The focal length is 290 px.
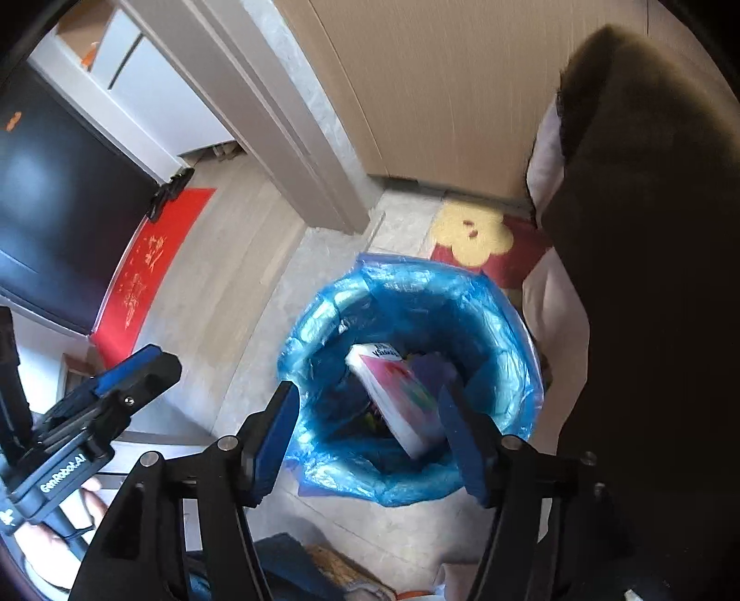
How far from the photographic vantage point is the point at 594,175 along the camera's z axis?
0.136 m

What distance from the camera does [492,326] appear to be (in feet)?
0.742

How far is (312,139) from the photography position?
42.1cm

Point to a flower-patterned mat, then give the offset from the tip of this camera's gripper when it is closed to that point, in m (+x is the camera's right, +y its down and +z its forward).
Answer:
(471, 236), offset (0.223, -0.205, 0.446)

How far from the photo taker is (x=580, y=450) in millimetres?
153

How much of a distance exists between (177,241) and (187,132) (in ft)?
1.678

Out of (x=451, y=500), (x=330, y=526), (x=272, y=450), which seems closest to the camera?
(x=272, y=450)

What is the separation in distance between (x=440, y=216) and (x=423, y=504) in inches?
23.86

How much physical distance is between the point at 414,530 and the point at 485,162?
0.688m

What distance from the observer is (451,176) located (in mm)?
508

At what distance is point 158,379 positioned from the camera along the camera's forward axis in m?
0.120

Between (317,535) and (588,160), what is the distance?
71.9cm

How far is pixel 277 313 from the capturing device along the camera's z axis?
656mm

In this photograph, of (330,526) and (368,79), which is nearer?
(368,79)

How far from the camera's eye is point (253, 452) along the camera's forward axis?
7.0cm

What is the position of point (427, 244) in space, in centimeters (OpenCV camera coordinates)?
(12.9, -15.1, 60.2)

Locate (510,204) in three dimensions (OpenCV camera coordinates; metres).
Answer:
(0.321, -0.246, 0.552)
